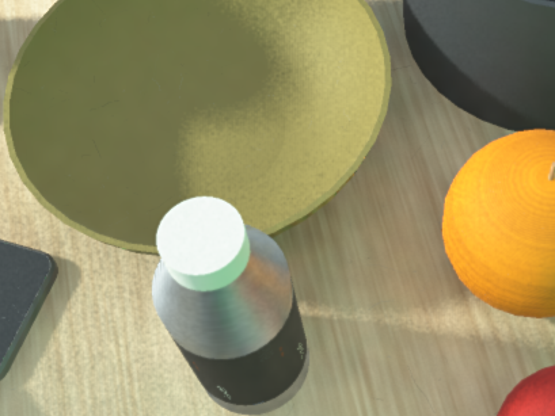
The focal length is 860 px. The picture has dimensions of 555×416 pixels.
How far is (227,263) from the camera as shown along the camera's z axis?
285mm

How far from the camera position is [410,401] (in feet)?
1.243

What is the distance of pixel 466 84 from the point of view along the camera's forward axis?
435 mm

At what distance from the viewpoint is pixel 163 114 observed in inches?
18.56

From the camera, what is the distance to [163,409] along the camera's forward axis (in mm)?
391

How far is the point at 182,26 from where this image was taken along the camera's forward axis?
1.595 ft

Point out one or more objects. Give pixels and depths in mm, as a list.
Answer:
- bottle (230, 306): 302 mm

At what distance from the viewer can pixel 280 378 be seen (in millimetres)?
358
